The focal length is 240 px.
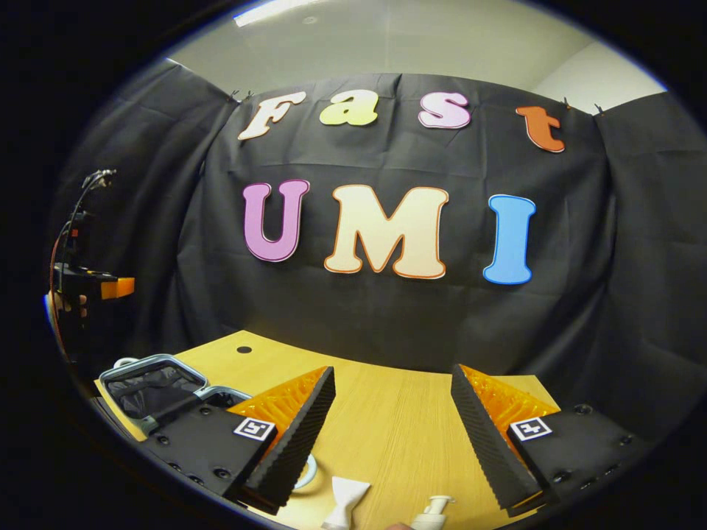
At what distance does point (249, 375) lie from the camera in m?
0.571

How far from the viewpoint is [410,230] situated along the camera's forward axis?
0.701 m

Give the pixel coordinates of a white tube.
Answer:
(341, 500)

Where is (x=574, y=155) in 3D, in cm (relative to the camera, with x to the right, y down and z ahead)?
(80.3, -50.0, 50.0)

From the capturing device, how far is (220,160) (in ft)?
2.976

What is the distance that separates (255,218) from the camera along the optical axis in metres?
0.840

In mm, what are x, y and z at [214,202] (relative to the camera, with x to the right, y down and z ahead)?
(-641, -315, 905)

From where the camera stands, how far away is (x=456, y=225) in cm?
66.6

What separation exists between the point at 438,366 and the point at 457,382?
66.5 centimetres

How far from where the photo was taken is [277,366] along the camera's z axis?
651 mm

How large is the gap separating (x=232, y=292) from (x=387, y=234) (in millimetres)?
686

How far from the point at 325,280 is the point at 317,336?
0.762 ft

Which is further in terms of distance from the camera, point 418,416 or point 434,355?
point 434,355

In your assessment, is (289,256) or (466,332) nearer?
(466,332)

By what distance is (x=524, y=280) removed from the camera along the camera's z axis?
592 mm

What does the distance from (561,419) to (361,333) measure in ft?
2.426

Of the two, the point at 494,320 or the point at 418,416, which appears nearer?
the point at 418,416

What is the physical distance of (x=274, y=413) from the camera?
8.8cm

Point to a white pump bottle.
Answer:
(429, 510)
